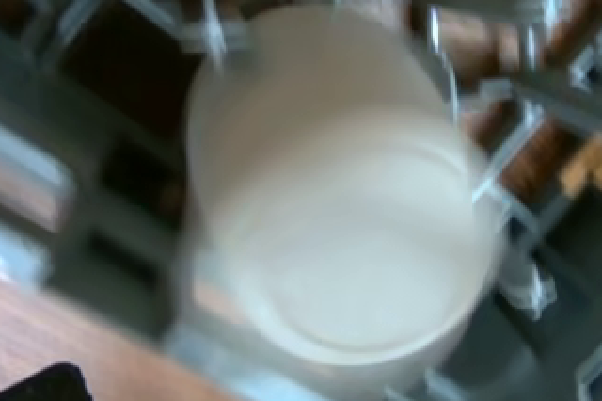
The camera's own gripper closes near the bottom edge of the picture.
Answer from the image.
Could you tell me the side and height adjustment to line the gripper up with the cup at column 335, row 209?
Answer:
0.4 inches to the left and 0.3 inches up
How far does the hand need to go straight ahead to be even with the cup at column 335, row 209?
Answer:
1.8 inches
